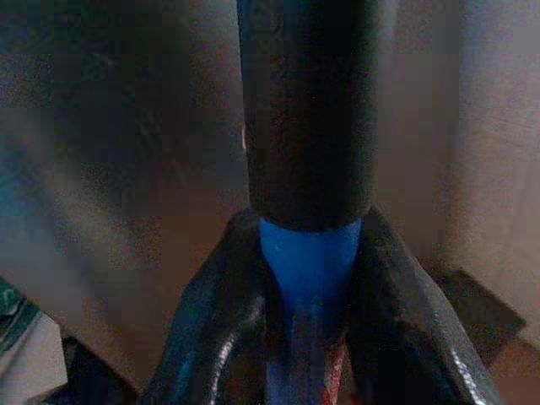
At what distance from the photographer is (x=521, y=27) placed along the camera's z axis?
1.527 feet

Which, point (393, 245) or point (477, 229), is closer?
point (393, 245)

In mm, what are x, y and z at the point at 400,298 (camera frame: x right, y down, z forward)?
(24, 18, 61)

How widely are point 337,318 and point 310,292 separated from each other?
0.012m

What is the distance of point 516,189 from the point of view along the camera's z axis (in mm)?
590

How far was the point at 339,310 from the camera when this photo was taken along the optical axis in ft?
0.238

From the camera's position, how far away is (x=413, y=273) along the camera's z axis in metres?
0.065

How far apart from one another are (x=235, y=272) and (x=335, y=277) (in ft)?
0.064

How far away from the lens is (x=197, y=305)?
0.061 meters

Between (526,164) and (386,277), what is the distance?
0.636m

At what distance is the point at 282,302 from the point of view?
71mm

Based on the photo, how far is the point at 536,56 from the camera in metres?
0.471

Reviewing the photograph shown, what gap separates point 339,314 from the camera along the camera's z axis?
7.3 centimetres

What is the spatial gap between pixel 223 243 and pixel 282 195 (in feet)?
0.071

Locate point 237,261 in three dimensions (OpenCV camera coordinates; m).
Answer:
(-0.006, 0.013, 0.067)

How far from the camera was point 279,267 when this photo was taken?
2.61 inches

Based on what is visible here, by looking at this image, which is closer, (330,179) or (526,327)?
(330,179)

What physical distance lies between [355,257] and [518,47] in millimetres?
572

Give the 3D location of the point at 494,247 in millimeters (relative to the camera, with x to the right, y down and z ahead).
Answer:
(463, 105, 693)

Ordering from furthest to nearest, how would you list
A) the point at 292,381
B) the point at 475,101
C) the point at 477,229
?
1. the point at 477,229
2. the point at 475,101
3. the point at 292,381

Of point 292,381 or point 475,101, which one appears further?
point 475,101

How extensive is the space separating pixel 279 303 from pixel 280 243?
16mm

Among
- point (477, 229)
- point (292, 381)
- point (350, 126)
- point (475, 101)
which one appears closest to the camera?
point (350, 126)
